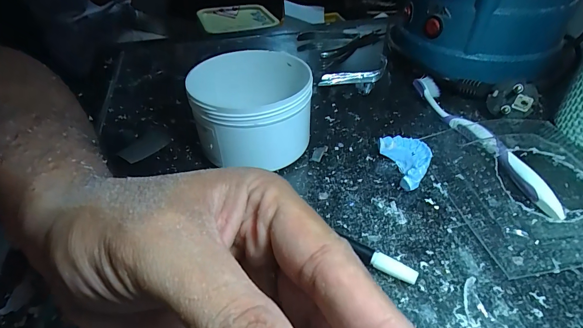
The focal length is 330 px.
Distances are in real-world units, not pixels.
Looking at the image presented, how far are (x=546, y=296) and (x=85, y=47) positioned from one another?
3.805 feet

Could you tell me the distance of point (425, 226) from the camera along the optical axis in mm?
215

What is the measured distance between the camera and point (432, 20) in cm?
34.1

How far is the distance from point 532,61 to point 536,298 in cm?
25.6

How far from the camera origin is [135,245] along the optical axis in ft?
0.30

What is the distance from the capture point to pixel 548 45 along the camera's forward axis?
33.1 cm

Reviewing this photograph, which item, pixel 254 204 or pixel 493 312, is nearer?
pixel 254 204

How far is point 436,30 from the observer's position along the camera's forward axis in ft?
1.11

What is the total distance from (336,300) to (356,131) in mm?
223

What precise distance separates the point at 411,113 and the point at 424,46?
0.09 metres

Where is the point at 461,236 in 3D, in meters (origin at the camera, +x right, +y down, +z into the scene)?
(0.108, 0.046, 0.209)

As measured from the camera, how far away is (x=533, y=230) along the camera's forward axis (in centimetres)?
20.4

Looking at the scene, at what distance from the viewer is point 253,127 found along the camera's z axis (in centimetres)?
22.0

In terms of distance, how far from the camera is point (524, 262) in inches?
7.55

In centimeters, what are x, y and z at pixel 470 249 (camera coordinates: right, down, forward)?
(11.0, 5.2, 20.2)

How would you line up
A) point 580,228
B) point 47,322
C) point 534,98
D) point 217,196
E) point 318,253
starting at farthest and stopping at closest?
1. point 534,98
2. point 580,228
3. point 47,322
4. point 217,196
5. point 318,253

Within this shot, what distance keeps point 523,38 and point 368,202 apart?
23.5cm

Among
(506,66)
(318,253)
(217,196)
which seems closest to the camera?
(318,253)

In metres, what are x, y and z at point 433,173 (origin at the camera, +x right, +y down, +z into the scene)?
(0.108, 0.007, 0.250)

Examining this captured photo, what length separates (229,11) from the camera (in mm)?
789

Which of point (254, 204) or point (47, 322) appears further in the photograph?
point (47, 322)

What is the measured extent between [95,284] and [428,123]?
0.28 meters

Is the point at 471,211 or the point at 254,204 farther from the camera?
the point at 471,211
